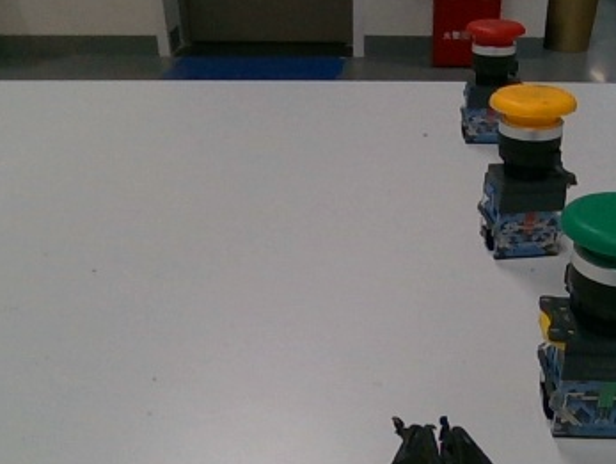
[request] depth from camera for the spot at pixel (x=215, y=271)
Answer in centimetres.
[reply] 35.1
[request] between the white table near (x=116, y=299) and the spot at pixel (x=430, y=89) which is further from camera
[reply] spot at pixel (x=430, y=89)
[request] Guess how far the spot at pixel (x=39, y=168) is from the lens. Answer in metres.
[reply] 0.480
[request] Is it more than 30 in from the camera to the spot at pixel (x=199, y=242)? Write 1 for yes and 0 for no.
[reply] 0
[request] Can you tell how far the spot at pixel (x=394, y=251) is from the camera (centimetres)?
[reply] 36.1
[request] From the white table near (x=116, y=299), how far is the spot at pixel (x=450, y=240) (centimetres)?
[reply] 16.9
